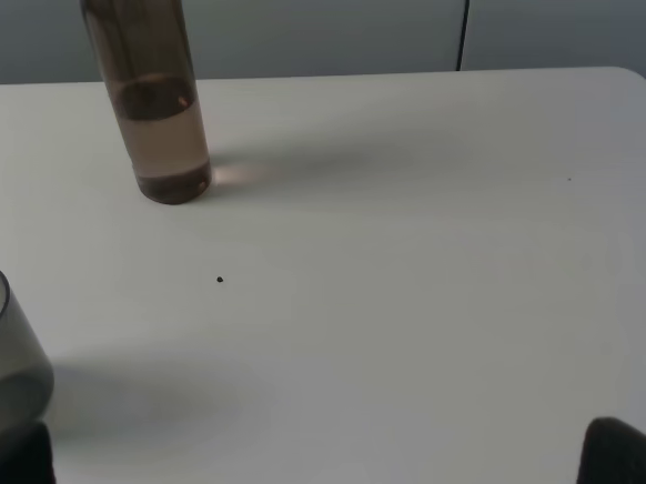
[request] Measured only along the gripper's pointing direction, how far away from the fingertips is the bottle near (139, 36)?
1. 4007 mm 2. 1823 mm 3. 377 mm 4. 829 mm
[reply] 3
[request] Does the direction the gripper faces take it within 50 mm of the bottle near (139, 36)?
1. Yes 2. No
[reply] 2
